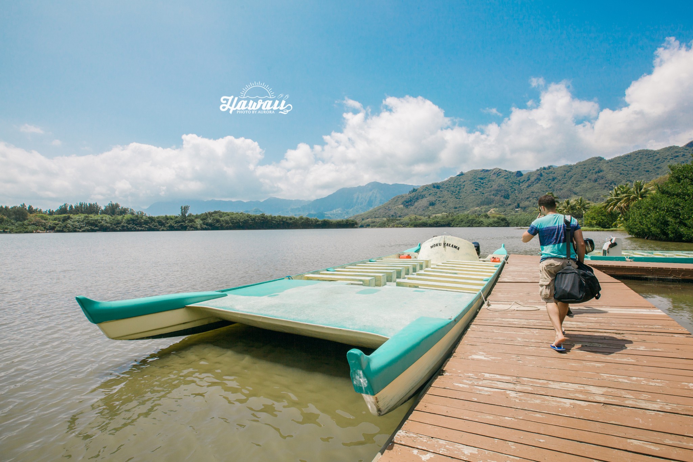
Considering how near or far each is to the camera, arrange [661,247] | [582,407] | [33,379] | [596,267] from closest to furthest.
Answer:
[582,407], [33,379], [596,267], [661,247]

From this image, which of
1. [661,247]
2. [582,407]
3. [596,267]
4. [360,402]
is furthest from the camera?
[661,247]

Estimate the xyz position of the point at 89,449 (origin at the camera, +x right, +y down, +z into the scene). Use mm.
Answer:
(-3018, 2564, 3482)

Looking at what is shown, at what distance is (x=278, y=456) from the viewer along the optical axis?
338 cm

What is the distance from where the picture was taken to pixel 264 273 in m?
18.7

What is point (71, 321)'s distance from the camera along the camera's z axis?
29.1 feet

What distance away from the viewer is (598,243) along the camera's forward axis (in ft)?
117

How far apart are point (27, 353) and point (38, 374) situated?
156cm

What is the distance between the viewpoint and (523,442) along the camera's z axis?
2.52 meters

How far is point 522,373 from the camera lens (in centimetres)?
371

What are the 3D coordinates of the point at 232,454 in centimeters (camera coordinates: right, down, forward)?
(-130, 257, 341)

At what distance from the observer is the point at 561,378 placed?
3.54 m

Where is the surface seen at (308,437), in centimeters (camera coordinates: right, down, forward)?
(-47, 256, 368)

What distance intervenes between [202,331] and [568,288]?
6787mm

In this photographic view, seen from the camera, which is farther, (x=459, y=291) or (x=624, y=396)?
(x=459, y=291)

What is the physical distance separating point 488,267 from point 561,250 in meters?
6.53

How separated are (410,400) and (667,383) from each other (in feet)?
10.2

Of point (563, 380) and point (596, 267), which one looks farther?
point (596, 267)

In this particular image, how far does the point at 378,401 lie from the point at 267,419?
1.88 meters

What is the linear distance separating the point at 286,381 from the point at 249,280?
39.6 ft

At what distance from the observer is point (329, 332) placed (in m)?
4.57

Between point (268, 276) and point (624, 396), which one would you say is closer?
point (624, 396)

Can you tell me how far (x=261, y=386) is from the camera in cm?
488
